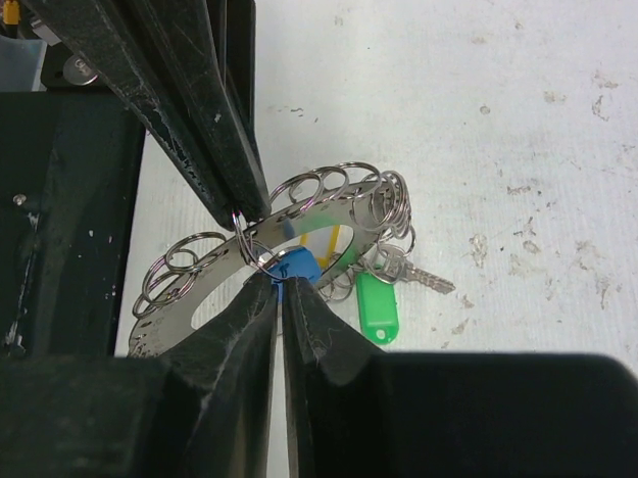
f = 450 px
### Does moving the blue tag near 297,266 to where the green tag near 375,293 is mean moving it farther from the camera or closer to the camera?
farther

### With the gripper held still, toward which side of the image should the green tag near 375,293 be moved to come in line with it?
left

### Is the shortest distance from the blue tag near 297,266 to the gripper's pointing ray at most 2 cm? Answer yes or no.
yes

